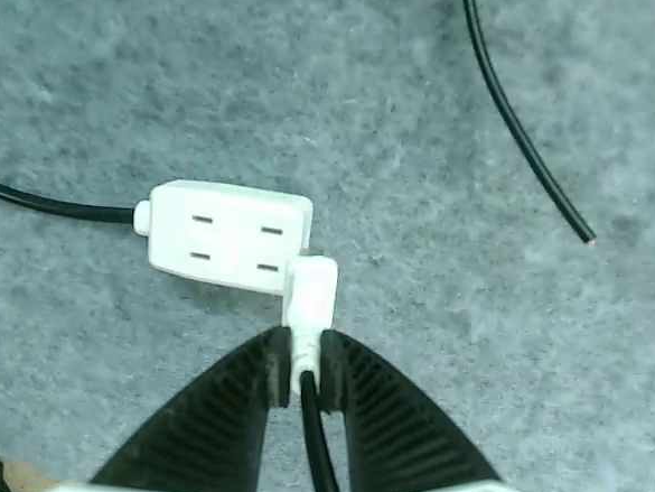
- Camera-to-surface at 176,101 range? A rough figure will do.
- 159 mm.
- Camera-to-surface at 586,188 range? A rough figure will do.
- 161 mm.
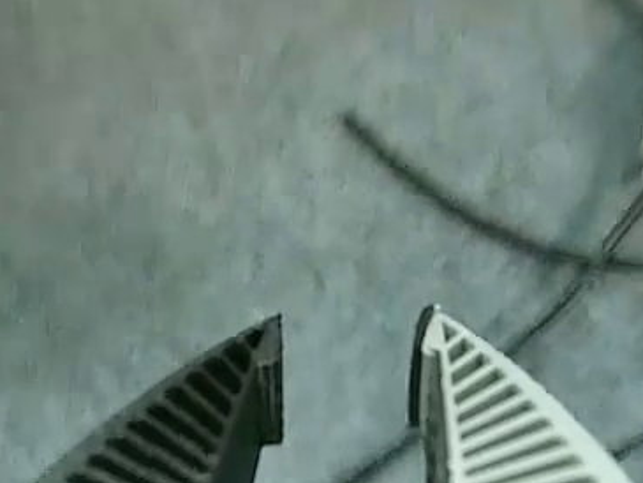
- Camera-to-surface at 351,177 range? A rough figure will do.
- 241 mm.
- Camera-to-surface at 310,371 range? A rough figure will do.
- 232 mm.
